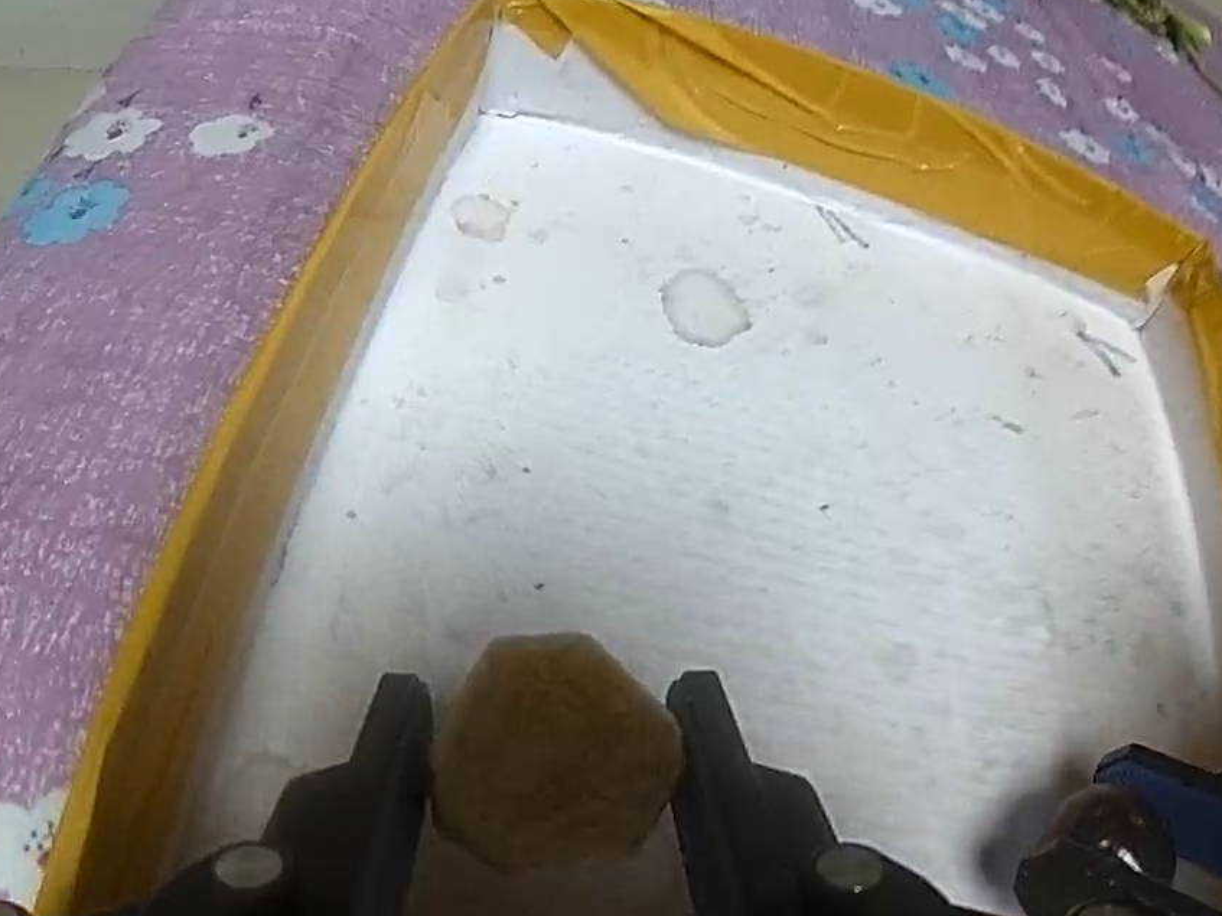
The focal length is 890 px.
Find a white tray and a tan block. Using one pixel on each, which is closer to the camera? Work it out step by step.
White tray: pixel (846, 398), depth ≈ 19.3 cm
Tan block: pixel (557, 773), depth ≈ 9.4 cm
Comparison: 9.4 < 19.3
Closer to the camera: tan block
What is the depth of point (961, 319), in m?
0.22
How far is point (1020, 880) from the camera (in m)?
0.12
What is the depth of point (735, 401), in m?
0.19
